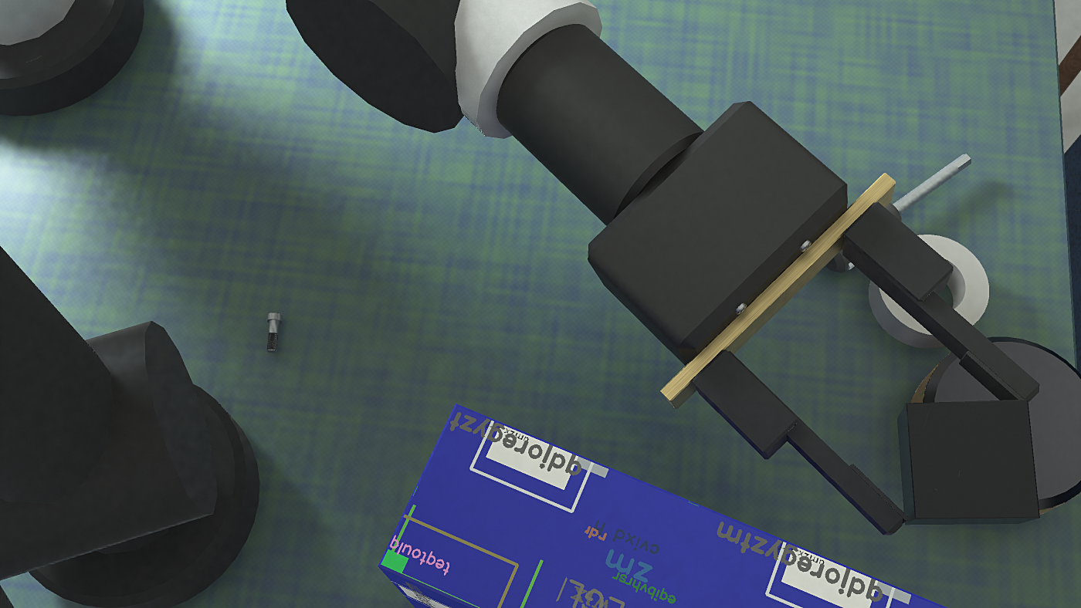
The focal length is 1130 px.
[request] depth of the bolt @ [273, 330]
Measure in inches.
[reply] 22.9in
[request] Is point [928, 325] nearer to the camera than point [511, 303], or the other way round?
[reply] point [928, 325]
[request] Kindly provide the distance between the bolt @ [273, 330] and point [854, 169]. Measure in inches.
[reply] 12.7in
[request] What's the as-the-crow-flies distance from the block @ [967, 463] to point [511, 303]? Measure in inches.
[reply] 10.4in
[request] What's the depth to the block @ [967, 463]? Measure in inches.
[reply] 15.6in
